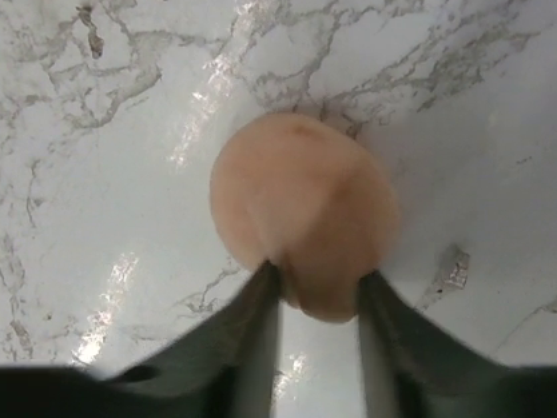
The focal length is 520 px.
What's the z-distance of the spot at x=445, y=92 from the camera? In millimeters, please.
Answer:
The spot at x=445, y=92 sits about 126 mm away.
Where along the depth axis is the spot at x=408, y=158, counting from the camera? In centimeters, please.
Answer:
Depth: 13.5 cm.
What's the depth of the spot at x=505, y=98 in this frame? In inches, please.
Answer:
4.8 in.
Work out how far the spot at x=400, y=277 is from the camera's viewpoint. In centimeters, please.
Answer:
14.9 cm.
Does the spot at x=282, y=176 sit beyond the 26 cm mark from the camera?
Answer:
No.
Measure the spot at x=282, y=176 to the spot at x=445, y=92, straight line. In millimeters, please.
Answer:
It's about 45 mm.
